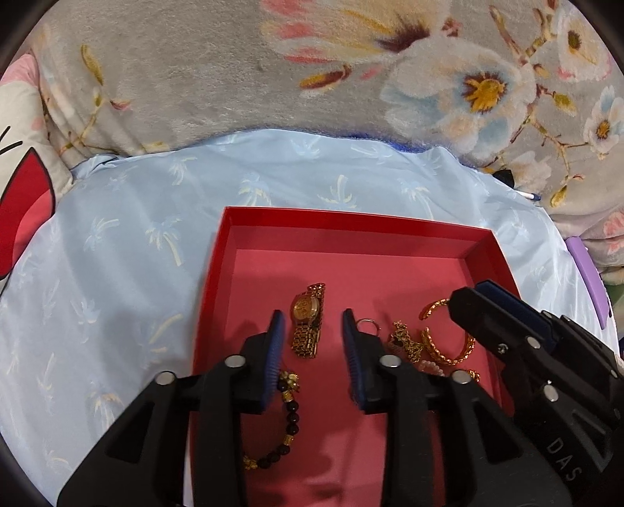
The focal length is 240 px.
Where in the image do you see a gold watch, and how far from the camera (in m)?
(307, 320), 0.159 m

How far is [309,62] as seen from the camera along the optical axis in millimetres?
191

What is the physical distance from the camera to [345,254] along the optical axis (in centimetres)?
20.4

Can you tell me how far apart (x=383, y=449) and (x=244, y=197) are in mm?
238

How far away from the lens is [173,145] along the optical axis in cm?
26.5

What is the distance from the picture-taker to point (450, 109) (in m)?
0.225

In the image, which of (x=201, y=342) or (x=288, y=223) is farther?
(x=288, y=223)

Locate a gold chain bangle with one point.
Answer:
(449, 346)

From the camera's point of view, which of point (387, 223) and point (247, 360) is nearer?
point (247, 360)

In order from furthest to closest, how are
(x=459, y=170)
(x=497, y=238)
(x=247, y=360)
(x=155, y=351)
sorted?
(x=459, y=170) > (x=497, y=238) > (x=155, y=351) > (x=247, y=360)

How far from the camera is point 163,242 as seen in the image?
0.180 m

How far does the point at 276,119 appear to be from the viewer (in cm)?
25.9

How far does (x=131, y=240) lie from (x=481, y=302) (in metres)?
0.259

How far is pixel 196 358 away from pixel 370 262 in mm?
155

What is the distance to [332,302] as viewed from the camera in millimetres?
180

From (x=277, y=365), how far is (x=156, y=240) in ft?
0.536

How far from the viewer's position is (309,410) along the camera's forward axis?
133mm

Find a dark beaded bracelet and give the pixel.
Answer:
(289, 417)

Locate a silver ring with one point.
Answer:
(366,326)

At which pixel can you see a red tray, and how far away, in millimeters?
[351, 216], 172 millimeters

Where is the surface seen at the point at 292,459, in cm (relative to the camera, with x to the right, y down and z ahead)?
(-1.3, 13.2, 11.1)

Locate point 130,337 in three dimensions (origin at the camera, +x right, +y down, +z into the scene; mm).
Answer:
(-138, 64, 135)

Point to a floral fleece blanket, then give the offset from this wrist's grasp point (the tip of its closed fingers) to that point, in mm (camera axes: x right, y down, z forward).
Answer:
(195, 70), offset (-126, -232, 49)
